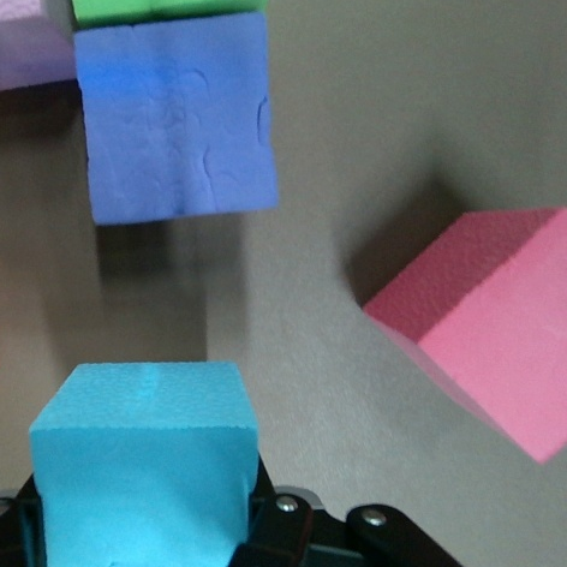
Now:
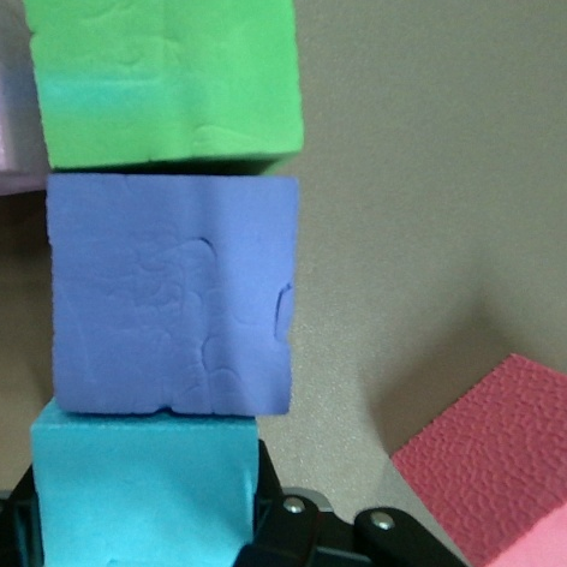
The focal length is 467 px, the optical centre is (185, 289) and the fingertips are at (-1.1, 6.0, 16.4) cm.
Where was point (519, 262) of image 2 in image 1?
[467, 132]
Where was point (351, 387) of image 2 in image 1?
[327, 247]
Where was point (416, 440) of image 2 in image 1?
[383, 291]
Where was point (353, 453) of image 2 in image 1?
[330, 306]
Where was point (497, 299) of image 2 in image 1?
[449, 166]
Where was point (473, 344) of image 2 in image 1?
[431, 205]
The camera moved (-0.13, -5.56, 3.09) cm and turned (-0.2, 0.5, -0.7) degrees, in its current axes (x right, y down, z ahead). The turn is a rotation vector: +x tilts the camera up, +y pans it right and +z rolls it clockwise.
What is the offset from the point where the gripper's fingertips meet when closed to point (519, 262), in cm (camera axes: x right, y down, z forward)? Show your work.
Same point in image 1: (467, 132)
Lens distortion: small
Without the rotation = (467, 132) rotated by (0.2, -0.5, 0.7) degrees = (464, 134)
Parallax in y = 134 - 262 = -128 px
Pixels from centre = 134 - 289 = -155 px
Depth = (focal length × move down - pixels from centre × move ahead) / parallax = (467 × (-5.56) - (-155) × 3.09) / (-128) = (-2596.52 - (-478.95)) / (-128) = -2117.57 / (-128) = 16.5 cm
Right of the camera = (x - centre x) × depth / focal length = (519 - 185) × 16.5 / 467 = 11.8 cm
Down from the camera = (y - centre y) × depth / focal length = (262 - 289) × 16.5 / 467 = -1.0 cm
Offset = (right, down, depth) - fingertips = (11.8, -1.0, 16.5) - (-1.1, 6.0, 16.4) = (12.9, -7.0, 0.1) cm
Between the fingers? no
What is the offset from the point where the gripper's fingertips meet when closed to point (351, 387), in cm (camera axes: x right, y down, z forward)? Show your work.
Same point in image 1: (327, 247)
Lens distortion: small
Without the rotation = (327, 247) rotated by (0.2, -0.5, 0.7) degrees = (323, 247)
Parallax in y = 247 - 387 = -140 px
Pixels from centre = 247 - 289 = -42 px
Depth = (focal length × move down - pixels from centre × move ahead) / parallax = (467 × (-5.56) - (-42) × 3.09) / (-140) = (-2596.52 - (-129.78)) / (-140) = -2466.74 / (-140) = 17.6 cm
Right of the camera = (x - centre x) × depth / focal length = (351 - 185) × 17.6 / 467 = 6.3 cm
Down from the camera = (y - centre y) × depth / focal length = (387 - 289) × 17.6 / 467 = 3.7 cm
Offset = (right, down, depth) - fingertips = (6.3, 3.7, 17.6) - (-1.1, 6.0, 16.4) = (7.4, -2.3, 1.2) cm
Between the fingers? no
